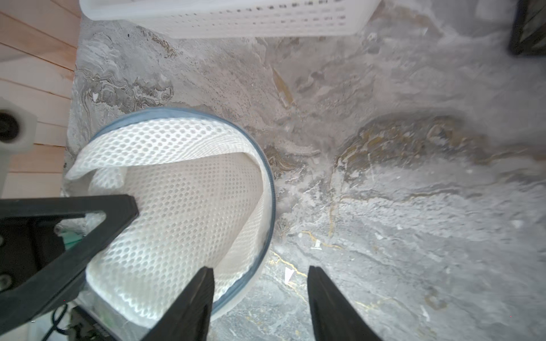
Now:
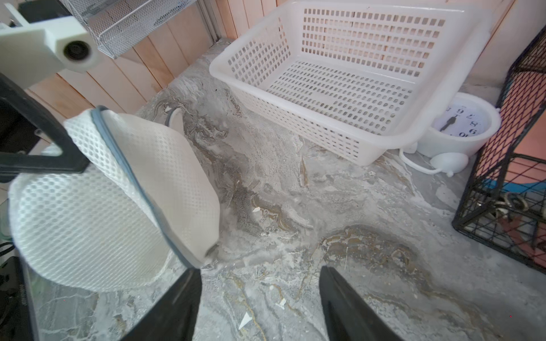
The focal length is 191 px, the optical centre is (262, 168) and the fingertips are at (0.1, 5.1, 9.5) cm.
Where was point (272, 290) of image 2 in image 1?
[302, 237]
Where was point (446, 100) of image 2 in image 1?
out of view
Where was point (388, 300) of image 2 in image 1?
[436, 191]
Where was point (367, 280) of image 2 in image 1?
[404, 180]
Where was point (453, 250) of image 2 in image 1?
[514, 87]
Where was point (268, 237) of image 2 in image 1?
[274, 187]
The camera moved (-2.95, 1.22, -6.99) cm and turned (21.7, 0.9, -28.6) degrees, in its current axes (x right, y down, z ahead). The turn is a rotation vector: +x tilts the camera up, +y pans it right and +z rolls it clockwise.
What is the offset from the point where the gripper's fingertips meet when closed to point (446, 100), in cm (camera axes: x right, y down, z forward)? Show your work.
Match in image 1: out of view, so can't triangulate
Estimated depth ≈ 19.8 cm
Right of the camera ≈ 19.2 cm
Down from the camera ≈ -6.5 cm
From the fingertips = (right, down, depth) - fingertips = (19.2, -6.5, 19.8) - (0.1, 5.1, 9.5) = (19.1, -11.6, 10.3) cm
If I closed now, would that point be between the fingertips? no
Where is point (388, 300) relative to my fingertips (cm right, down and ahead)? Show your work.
Match in image 1: (436, 191)
Lens distortion: small, but non-square pixels can throw off triangulation
Estimated depth ≈ 20.9 cm
Right of the camera ≈ 13.9 cm
Down from the camera ≈ 13.6 cm
From the fingertips = (right, down, depth) - fingertips = (13.9, 13.6, 20.9) - (0.1, 5.1, 9.5) = (13.8, 8.5, 11.4) cm
If I closed now, would that point be between the fingertips? no
